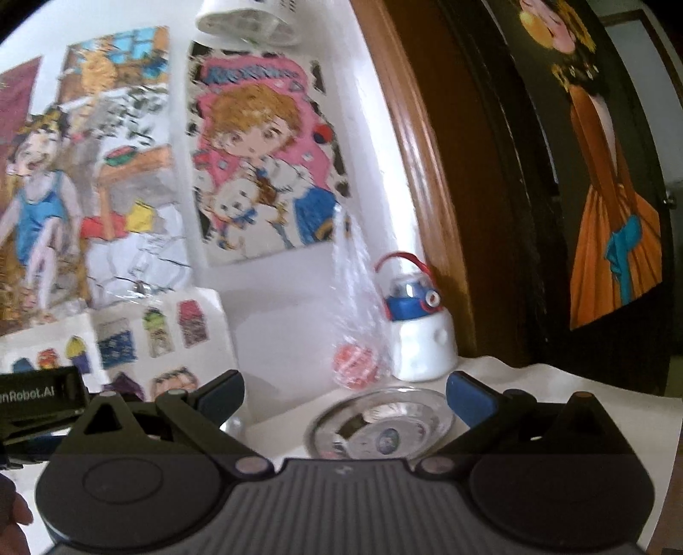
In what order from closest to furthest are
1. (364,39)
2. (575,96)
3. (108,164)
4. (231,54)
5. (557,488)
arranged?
(557,488) → (108,164) → (231,54) → (364,39) → (575,96)

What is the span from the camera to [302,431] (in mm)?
405

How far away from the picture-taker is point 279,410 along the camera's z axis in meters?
0.47

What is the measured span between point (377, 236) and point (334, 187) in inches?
4.72

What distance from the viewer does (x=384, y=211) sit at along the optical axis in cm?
58.5

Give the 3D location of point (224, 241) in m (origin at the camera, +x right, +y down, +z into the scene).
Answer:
(-0.174, -0.078, 0.428)

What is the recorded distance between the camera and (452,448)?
2.43 inches

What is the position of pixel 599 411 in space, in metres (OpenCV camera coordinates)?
(0.073, 0.033, 0.064)

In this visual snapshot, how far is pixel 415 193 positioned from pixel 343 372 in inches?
12.70

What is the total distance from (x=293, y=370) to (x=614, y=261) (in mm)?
873

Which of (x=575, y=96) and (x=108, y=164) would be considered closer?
(x=108, y=164)

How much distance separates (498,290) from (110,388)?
2.169 feet

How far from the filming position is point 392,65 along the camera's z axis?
0.45 meters

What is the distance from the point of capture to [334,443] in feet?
1.09

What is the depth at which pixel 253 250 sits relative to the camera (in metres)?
0.45

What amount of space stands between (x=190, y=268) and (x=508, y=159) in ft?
2.08

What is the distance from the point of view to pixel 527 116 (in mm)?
552

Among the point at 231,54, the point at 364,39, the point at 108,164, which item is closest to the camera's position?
the point at 108,164

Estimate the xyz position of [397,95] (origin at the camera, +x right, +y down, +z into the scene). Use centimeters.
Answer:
(9.2, -35.5, 47.5)

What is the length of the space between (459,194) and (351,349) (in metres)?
0.31

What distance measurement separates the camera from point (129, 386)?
352 millimetres

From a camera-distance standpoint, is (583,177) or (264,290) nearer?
(264,290)
